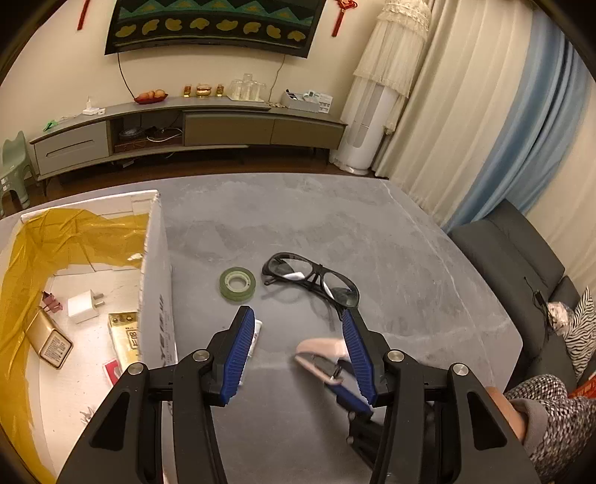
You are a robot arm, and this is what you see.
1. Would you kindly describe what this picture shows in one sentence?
A black gripper with blue pads reaches over a grey table holding a pair of glasses, a roll of tape and an open white box of small items, with a long low cabinet and curtains in the background.
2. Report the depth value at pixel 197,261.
30.4 cm.
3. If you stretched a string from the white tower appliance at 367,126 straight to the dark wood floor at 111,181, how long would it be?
188.0 cm.
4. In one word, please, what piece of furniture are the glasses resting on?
Table
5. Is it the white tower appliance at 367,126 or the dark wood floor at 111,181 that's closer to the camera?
The dark wood floor.
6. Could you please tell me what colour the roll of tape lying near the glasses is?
Green
